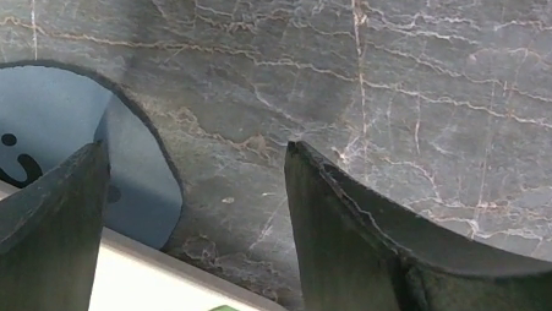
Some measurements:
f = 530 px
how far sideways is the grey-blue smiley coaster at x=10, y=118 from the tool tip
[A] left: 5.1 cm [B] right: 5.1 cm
[A]
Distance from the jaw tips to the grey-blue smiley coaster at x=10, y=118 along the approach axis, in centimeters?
0.6 cm.
